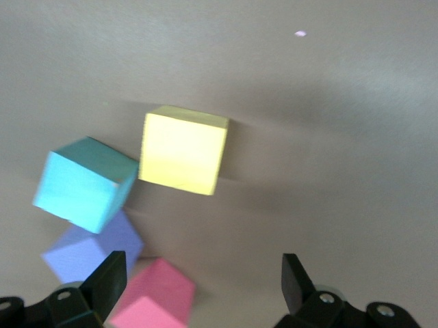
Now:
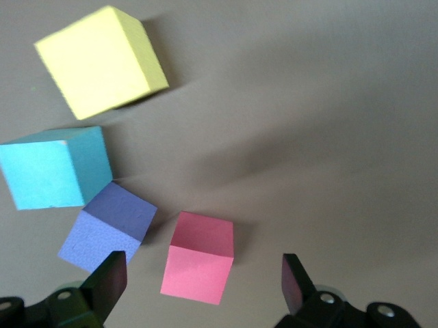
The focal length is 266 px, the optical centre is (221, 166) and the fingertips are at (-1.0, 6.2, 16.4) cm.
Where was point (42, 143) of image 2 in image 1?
[96, 174]
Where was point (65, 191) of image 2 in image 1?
[88, 217]
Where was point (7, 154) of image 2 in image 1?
[59, 164]
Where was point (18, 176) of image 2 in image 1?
[54, 183]
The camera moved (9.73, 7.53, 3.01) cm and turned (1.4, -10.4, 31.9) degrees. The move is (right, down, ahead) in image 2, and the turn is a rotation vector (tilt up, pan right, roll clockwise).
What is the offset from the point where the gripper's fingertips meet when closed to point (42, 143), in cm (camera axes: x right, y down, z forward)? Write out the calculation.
In image 1: (96, 174)
Lens distortion: small
With the camera's turn undone = (96, 174) rotated by (-1.4, 10.4, -31.9) degrees = (171, 228)
Disparity in x = 171 − 42 = 129 px
Pixels from centre = 171 − 221 = -50 px
Depth = (focal length × move right − pixels from centre × move ahead) ÷ disparity = (266 × 9.73 − (-50) × 3.01) ÷ 129 = (2588.18 − (-150.5)) ÷ 129 = 2738.68 ÷ 129 = 21.2 cm
Right of the camera = (x − centre x) × depth ÷ focal length = (42 − 221) × 21.2 ÷ 266 = -14.3 cm
Down from the camera = (y − centre y) × depth ÷ focal length = (143 − 166) × 21.2 ÷ 266 = -1.8 cm
Offset = (right, down, depth) − fingertips = (-14.3, -1.8, 21.2) − (-1.0, 6.2, 16.4) = (-13.3, -8.0, 4.8) cm
Is that point where the fingertips would close? no
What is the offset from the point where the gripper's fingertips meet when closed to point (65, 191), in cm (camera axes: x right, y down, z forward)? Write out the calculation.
In image 1: (88, 217)
Lens distortion: small
With the camera's turn undone = (88, 217) rotated by (-1.4, 10.4, -31.9) degrees = (186, 267)
Disparity in x = 186 − 65 = 121 px
Pixels from centre = 186 − 221 = -35 px
Depth = (focal length × move right − pixels from centre × move ahead) ÷ disparity = (266 × 9.73 − (-35) × 3.01) ÷ 121 = (2588.18 − (-105.35)) ÷ 121 = 2693.53 ÷ 121 = 22.3 cm
Right of the camera = (x − centre x) × depth ÷ focal length = (65 − 221) × 22.3 ÷ 266 = -13.1 cm
Down from the camera = (y − centre y) × depth ÷ focal length = (191 − 166) × 22.3 ÷ 266 = 2.1 cm
Offset = (right, down, depth) − fingertips = (-13.1, 2.1, 22.3) − (-1.0, 6.2, 16.4) = (-12.1, -4.1, 5.9) cm
Is that point where the fingertips would close? no
